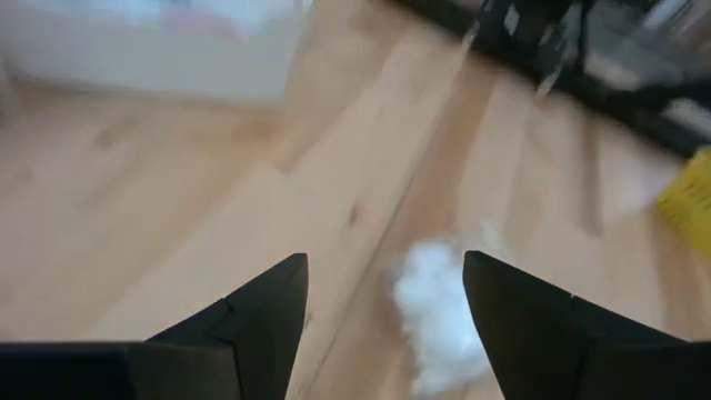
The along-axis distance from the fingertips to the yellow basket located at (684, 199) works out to 216 millimetres.
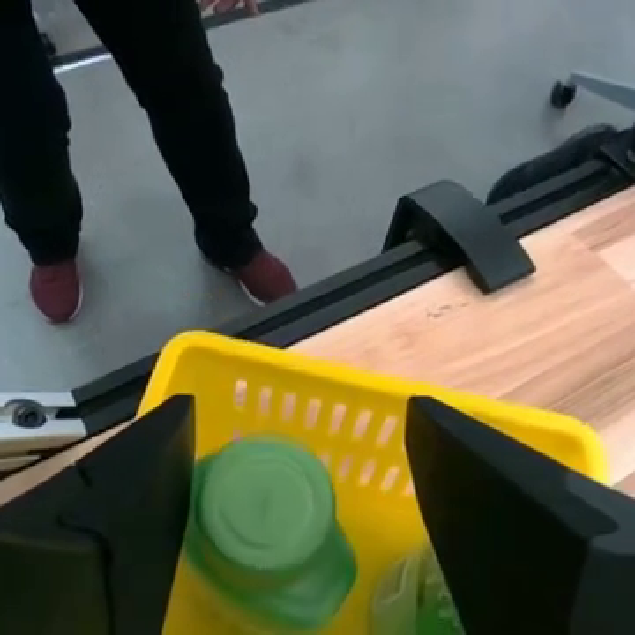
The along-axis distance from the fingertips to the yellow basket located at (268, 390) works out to 40 millimetres.
